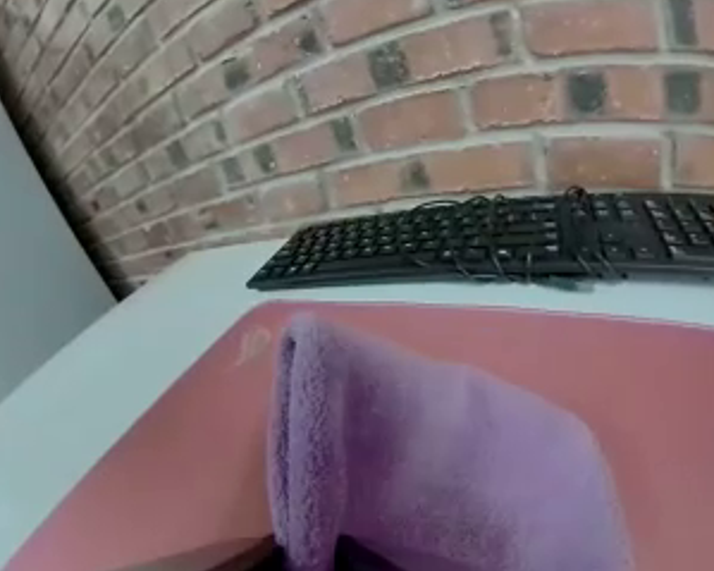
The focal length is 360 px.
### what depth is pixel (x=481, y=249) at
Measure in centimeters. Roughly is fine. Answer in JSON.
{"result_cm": 28}

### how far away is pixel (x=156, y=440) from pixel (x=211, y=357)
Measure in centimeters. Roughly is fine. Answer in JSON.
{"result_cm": 9}

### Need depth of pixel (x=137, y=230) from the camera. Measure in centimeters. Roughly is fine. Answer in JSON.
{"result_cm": 70}

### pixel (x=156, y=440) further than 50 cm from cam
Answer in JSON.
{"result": false}

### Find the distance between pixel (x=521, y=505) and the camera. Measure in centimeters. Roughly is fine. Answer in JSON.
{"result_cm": 12}

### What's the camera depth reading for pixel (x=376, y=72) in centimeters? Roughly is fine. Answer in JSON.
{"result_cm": 36}

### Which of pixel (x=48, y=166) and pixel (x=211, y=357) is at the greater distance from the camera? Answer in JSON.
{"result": "pixel (x=48, y=166)"}

